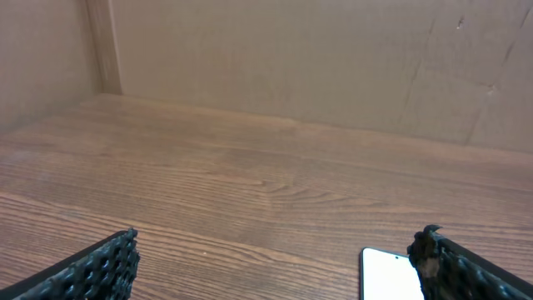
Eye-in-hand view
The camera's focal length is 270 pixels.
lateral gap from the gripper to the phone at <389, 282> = Right by 0.125 m
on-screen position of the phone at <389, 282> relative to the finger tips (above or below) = Below
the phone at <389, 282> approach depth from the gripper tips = 0.117 m
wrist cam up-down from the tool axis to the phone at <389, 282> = Down by 0.169 m
